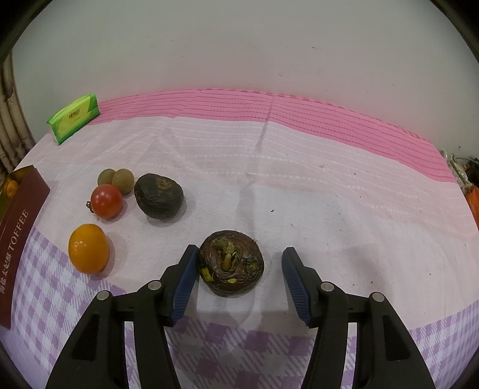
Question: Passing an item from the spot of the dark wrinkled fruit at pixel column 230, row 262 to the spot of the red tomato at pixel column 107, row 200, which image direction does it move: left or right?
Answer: Left.

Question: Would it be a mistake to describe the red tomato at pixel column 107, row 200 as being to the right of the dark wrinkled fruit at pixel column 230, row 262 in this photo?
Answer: Yes.

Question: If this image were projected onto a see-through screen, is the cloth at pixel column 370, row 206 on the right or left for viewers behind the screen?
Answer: Left.

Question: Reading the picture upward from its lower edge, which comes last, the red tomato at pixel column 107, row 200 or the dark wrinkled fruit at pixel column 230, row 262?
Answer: The red tomato.

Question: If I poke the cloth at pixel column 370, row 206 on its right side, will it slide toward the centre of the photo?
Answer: Yes.

